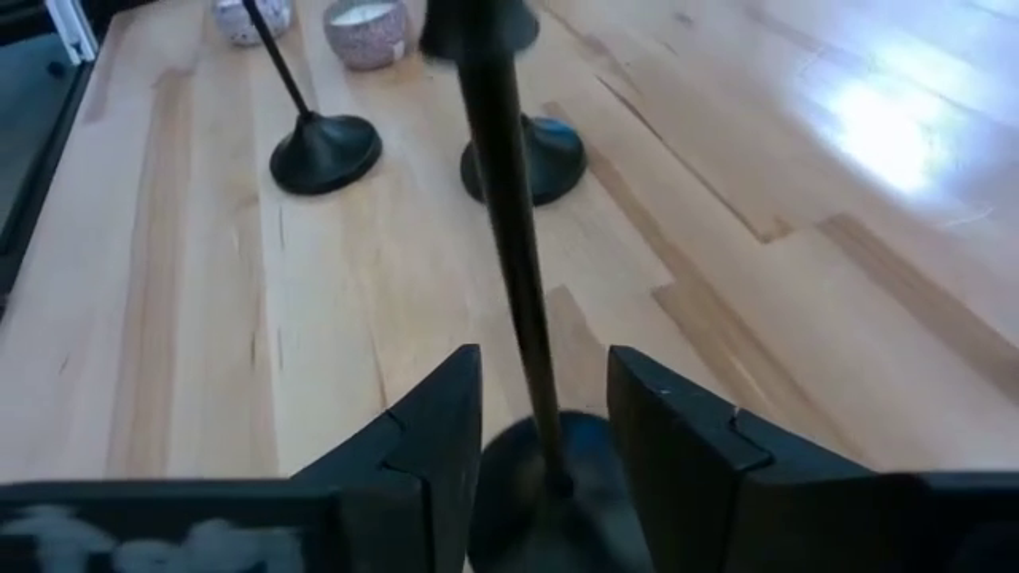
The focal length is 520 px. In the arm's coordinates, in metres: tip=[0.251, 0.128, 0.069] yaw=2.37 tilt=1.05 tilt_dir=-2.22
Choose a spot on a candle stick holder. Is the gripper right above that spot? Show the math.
Candle stick holder: at (327, 153)
Spot straight below the gripper: (587, 487)
Gap right in the image ≈ -0.132 m
Gap up in the image ≈ 0.193 m
Image right, in the arm's axes = (cos(yaw), sin(yaw)) = (cos(2.37), sin(2.37)) = (-0.717, 0.697)
Image up, in the arm's axes = (-sin(yaw), cos(yaw)) = (-0.697, -0.717)
Move = gap right × image right + gap up × image up = -0.132 × (-0.717, 0.697) + 0.193 × (-0.697, -0.717) = (-0.040, -0.230) m
New position = tip + move = (0.251, 0.128) + (-0.040, -0.230) = (0.211, -0.102) m
Length of the move = √((-0.040)² + (-0.230)²) = 0.233 m
Lined up (within 0.02 m)? 0.233 ≥ 0.02, so no
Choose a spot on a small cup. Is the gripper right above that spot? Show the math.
Small cup: at (366, 23)
Spot straight below the gripper: (587, 487)
Gap right in the image ≈ -0.121 m
Gap up in the image ≈ 0.311 m
Image right, in the arm's axes = (cos(yaw), sin(yaw)) = (cos(2.37), sin(2.37)) = (-0.717, 0.697)
Image up, in the arm's axes = (-sin(yaw), cos(yaw)) = (-0.697, -0.717)
Move = gap right × image right + gap up × image up = -0.121 × (-0.717, 0.697) + 0.311 × (-0.697, -0.717) = (-0.130, -0.307) m
New position = tip + move = (0.251, 0.128) + (-0.130, -0.307) = (0.121, -0.179) m
Length of the move = √((-0.130)² + (-0.307)²) = 0.333 m
Lined up (within 0.02 m)? 0.333 ≥ 0.02, so no
